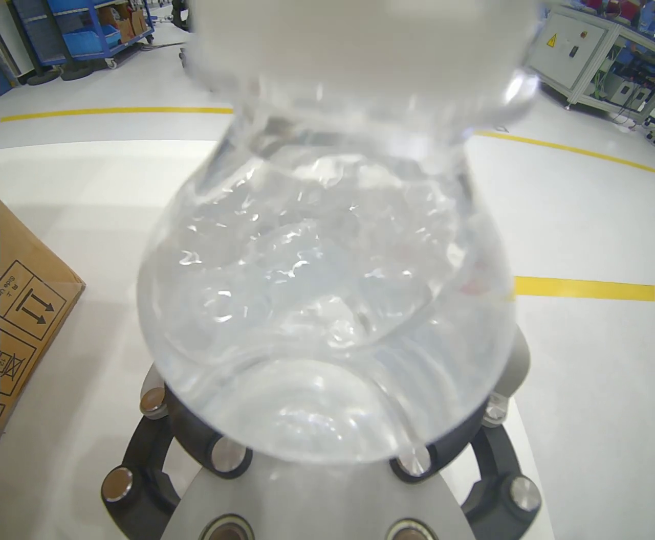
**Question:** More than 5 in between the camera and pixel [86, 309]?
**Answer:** Yes

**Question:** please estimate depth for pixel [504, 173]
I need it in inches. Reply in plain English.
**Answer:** Somewhere near 54.9 in.

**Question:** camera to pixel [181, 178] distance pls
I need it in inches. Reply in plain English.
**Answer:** 10.7 in.

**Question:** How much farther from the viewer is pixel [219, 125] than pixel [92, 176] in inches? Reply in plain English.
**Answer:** 50.0 in farther.

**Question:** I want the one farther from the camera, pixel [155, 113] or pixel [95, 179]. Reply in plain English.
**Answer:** Pixel [155, 113], by depth.

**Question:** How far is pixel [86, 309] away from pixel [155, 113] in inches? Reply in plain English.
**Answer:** About 82.6 in.

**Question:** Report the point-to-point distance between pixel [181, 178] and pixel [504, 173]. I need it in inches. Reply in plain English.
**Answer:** roughly 68.8 in

